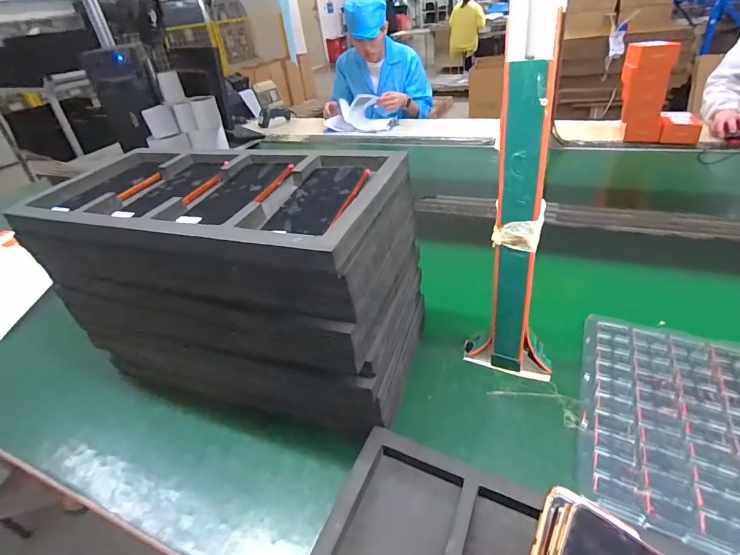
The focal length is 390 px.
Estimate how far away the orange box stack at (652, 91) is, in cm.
124.4
